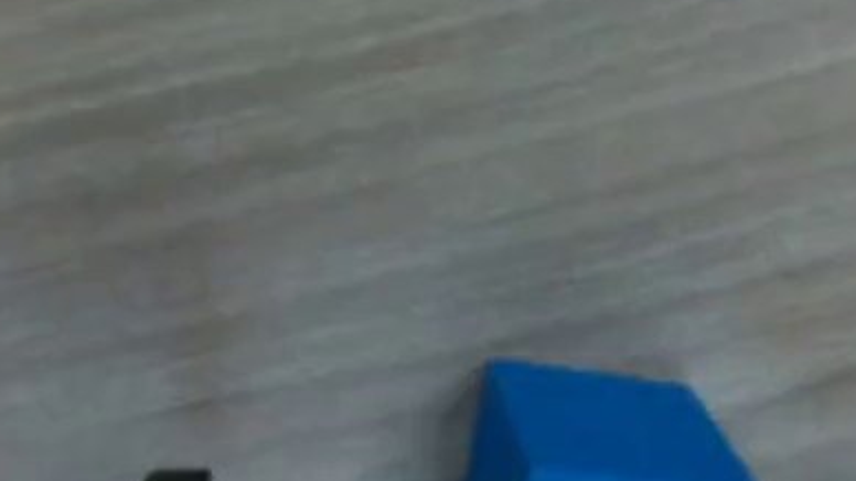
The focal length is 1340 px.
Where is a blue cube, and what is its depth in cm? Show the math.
Position in the image: (598, 468)
Edges: (471, 464), (744, 464)
Size in pixels = 744 − 471 = 273 px
Physical size ≈ 3.1 cm
Depth = focal length × physical size ÷ size in pixels = 1340 × 3.1 ÷ 273 = 15.2 cm
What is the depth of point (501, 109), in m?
0.156
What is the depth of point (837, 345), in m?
0.165
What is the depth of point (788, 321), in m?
0.164
